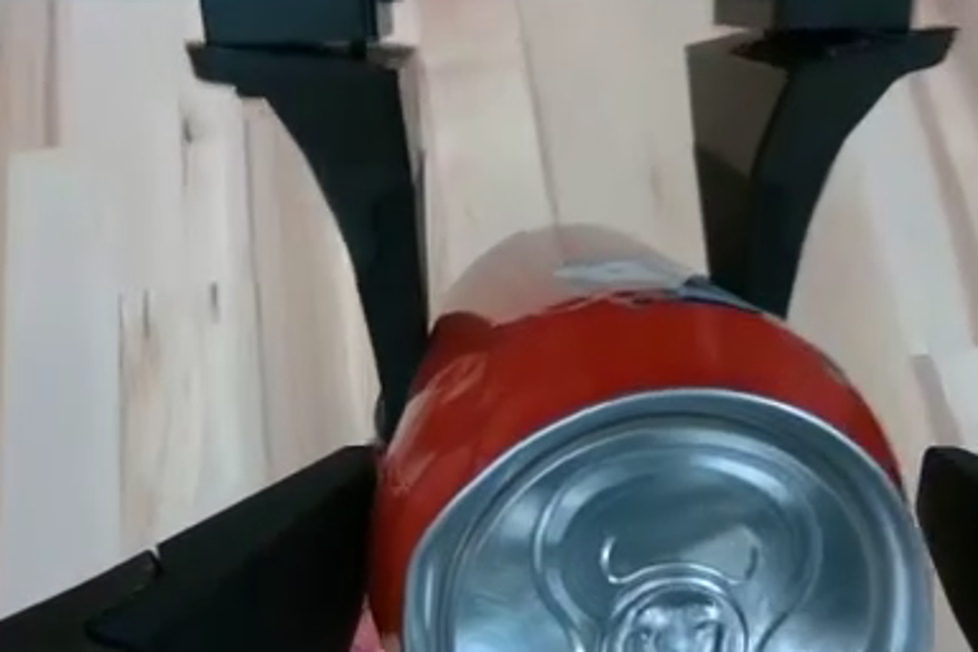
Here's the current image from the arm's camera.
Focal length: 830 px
Please estimate the fingertips' distance from the can at (650,571). In centimetres, please. Round it. Just the number.
3
